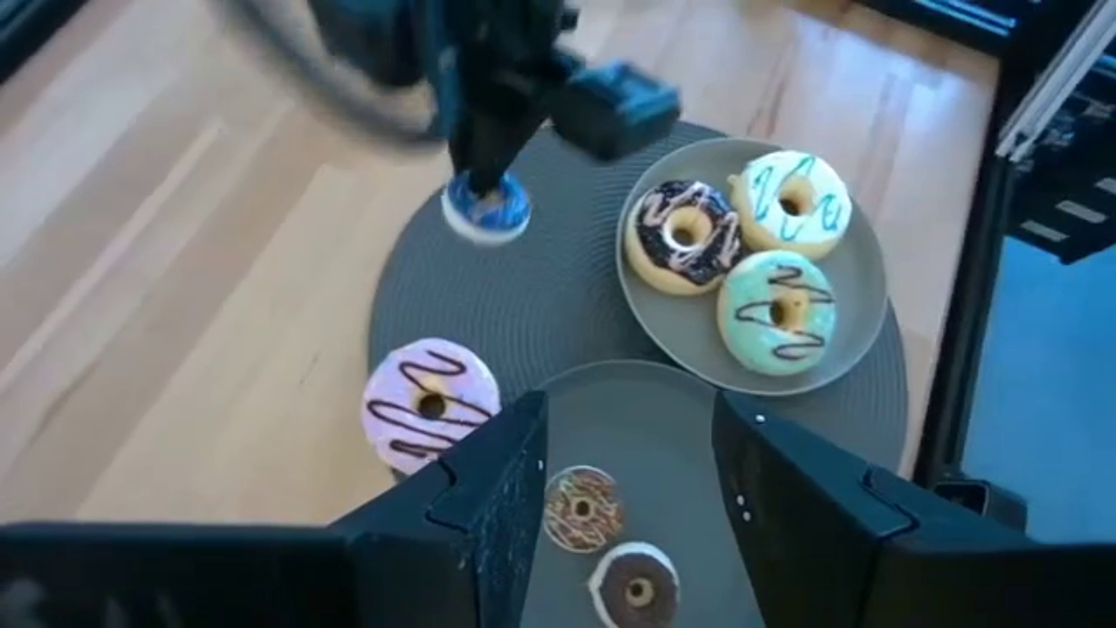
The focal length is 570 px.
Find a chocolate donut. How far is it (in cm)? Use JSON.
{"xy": [633, 583], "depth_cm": 32.0}
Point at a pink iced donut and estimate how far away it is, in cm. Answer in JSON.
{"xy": [431, 391], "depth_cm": 34.1}
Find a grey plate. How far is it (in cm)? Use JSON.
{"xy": [675, 316], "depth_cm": 39.2}
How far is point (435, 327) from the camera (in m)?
0.383
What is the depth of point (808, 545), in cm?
7.0
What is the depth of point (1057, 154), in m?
0.541
